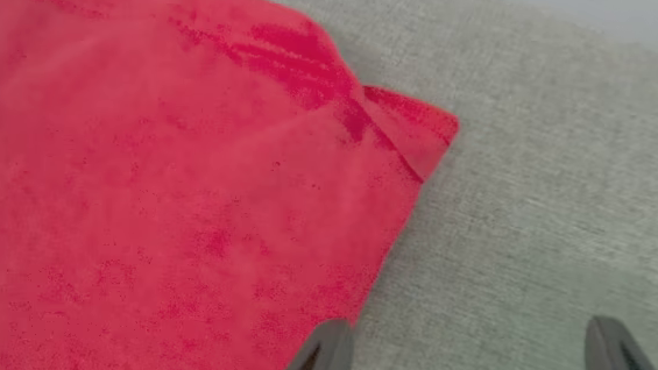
the spot at column 360, row 279 depth (from camera):
0.18m
the spot at column 311, row 112 camera depth:
0.20m
estimated 3D distance, the spot at column 55, row 208 to the spot at column 405, row 119:
0.11m
